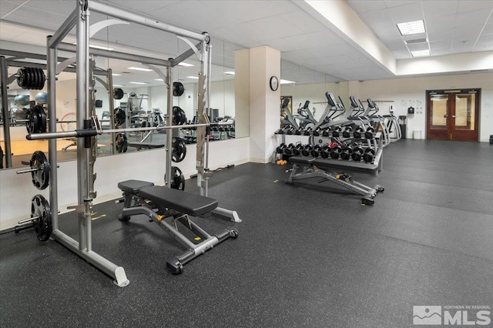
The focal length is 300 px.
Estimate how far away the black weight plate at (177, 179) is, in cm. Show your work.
Opposite edges: (177, 167), (177, 189)
Real span ≈ 24.8 cm
Apparent span = 189 - 167 = 22 px
Distance from the camera = focal length × real span / apparent span = 300 × 24.8 / 22 = 338.2 cm
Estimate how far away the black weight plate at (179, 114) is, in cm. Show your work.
Opposite edges: (178, 106), (178, 125)
Real span ≈ 20.6 cm
Apparent span = 125 - 106 = 19 px
Distance from the camera = focal length × real span / apparent span = 300 × 20.6 / 19 = 325.3 cm
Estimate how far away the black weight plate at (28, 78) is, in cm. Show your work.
Opposite edges: (26, 67), (29, 89)
Real span ≈ 17.0 cm
Apparent span = √((29 - 26)² + (89 - 67)²) = 22 px
Distance from the camera = focal length × real span / apparent span = 300 × 17.0 / 22 = 231.8 cm
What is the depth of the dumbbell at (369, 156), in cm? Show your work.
Opposite edges: (368, 147), (368, 162)
Real span ≈ 23.1 cm
Apparent span = 162 - 147 = 15 px
Distance from the camera = focal length × real span / apparent span = 300 × 23.1 / 15 = 462.0 cm
